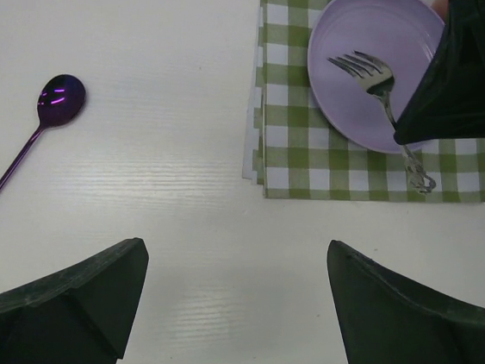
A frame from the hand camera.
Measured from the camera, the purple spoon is 31.8 centimeters away.
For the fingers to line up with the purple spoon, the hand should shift 17.4 centimeters left.
